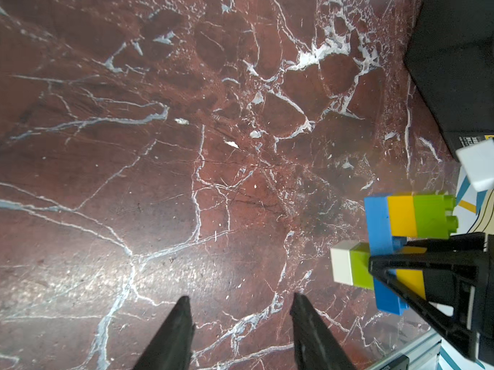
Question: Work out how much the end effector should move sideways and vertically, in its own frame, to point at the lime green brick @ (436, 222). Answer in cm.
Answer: Right by 16.5 centimetres, down by 4.3 centimetres

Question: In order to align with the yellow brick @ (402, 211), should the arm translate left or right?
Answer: Right

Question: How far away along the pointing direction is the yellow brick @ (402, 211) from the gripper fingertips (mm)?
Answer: 116 millimetres

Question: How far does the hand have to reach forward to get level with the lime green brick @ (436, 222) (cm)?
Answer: 10.1 centimetres

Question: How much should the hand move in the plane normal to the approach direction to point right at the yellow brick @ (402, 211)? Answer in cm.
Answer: Right by 14.6 centimetres, down by 4.4 centimetres

